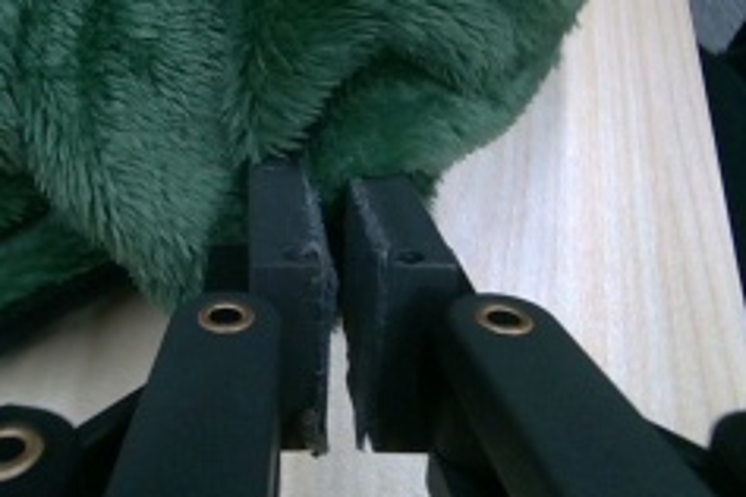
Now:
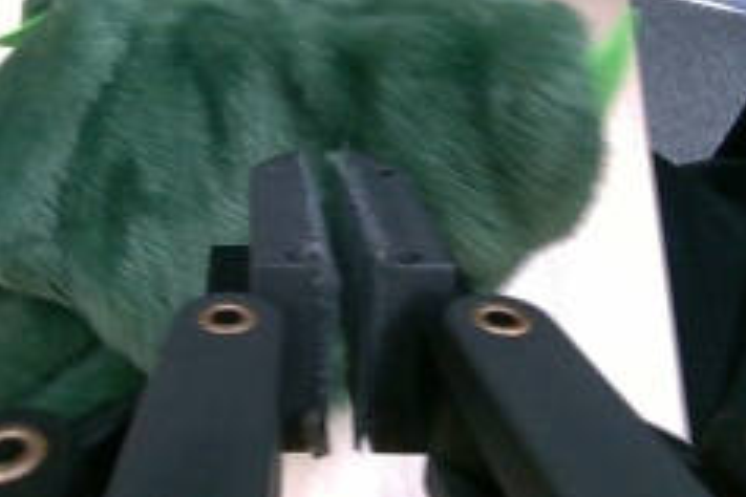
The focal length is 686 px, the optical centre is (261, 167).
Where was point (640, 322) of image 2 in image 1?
[684, 177]
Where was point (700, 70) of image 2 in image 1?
out of view
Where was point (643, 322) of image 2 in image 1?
[688, 177]
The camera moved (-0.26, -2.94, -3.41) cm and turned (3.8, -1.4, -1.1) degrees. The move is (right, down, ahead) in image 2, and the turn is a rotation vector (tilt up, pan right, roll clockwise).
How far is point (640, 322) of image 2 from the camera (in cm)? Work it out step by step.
In image 1: (684, 177)
Lens distortion: small
Corrected for the turn = (684, 177) rotated by (-3.8, 1.4, 1.1) degrees = (708, 232)
Disparity in y = 232 - 322 = -90 px
Pixels from centre = 232 - 167 = 65 px
Depth = (focal length × move down - pixels from centre × move ahead) / disparity = (686 × (-2.94) - 65 × (-3.41)) / (-90) = (-2016.84 - (-221.65)) / (-90) = -1795.19 / (-90) = 19.9 cm
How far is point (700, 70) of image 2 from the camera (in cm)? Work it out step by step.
In image 1: out of view, so can't triangulate
Estimated depth ≈ 102.8 cm
